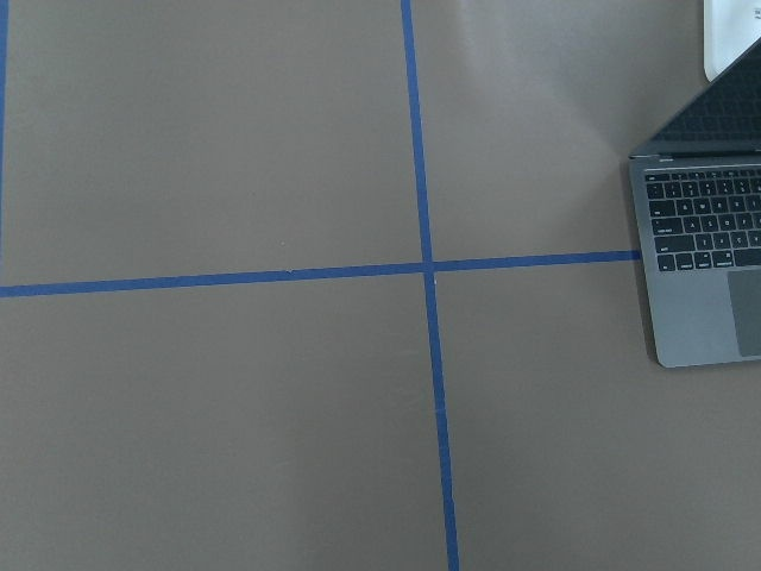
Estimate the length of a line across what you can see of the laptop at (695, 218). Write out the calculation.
Actual size ≈ 25.0 cm
Opposite edges: (695, 99), (695, 364)
Size in pixels = 364 - 99 = 265 px
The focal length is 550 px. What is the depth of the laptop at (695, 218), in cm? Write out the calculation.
Distance from the camera = focal length · actual size / size in pixels = 550 · 25.0 / 265 = 51.9 cm
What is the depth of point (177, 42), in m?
0.549
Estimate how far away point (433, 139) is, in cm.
55.5
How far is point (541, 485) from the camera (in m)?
0.517
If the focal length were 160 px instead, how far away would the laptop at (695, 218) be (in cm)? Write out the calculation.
Distance from the camera = focal length · actual size / size in pixels = 160 · 25.0 / 265 = 15.1 cm
